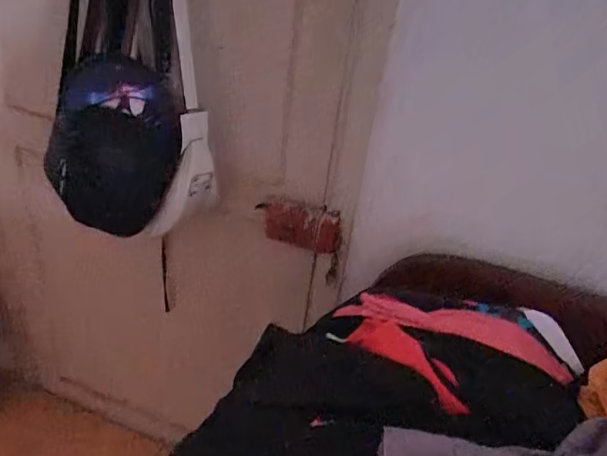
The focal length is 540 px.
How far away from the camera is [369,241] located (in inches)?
42.15

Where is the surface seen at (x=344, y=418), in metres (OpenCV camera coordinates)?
(0.050, 0.233, 0.657)

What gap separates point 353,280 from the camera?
108.7 centimetres

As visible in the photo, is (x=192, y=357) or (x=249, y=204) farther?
(x=192, y=357)

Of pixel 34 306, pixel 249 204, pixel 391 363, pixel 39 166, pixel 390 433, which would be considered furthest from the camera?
pixel 34 306

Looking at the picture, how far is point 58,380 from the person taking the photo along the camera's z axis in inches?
73.44

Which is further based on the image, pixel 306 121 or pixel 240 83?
pixel 240 83

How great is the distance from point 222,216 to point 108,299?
3.004ft

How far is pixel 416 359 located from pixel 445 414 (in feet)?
0.232

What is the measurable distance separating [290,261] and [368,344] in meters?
0.464

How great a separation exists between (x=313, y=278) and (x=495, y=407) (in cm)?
46.9

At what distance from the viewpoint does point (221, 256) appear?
1177 mm

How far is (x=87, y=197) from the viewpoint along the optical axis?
4.971 ft

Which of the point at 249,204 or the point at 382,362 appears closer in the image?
the point at 382,362

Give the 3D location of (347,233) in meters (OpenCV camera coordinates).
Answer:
(0.084, 0.010, 1.019)

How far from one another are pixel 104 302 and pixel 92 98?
3.143 feet

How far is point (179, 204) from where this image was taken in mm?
1101

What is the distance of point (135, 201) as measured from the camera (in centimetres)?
147.0

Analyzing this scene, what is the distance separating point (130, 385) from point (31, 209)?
71.2 cm

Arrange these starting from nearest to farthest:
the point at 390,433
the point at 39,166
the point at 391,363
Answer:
the point at 390,433, the point at 391,363, the point at 39,166

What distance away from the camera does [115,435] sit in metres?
1.765

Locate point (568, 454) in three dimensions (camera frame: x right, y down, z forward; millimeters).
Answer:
(302, 258, 612)

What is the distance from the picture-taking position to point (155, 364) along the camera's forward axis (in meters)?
1.910
